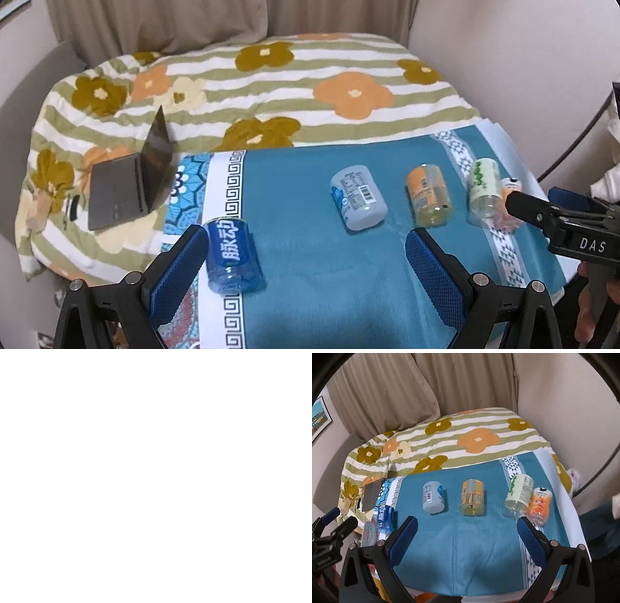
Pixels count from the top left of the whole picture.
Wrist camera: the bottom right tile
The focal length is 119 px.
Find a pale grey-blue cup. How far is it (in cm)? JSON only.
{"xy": [433, 497], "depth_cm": 30.1}
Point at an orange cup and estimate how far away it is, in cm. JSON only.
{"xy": [471, 500], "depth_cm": 27.8}
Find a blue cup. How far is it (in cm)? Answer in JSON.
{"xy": [383, 518], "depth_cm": 29.2}
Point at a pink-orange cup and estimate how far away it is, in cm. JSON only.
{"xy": [539, 503], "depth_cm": 23.8}
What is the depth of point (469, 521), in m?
0.308
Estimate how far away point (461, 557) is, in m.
0.254
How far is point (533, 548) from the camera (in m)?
0.073
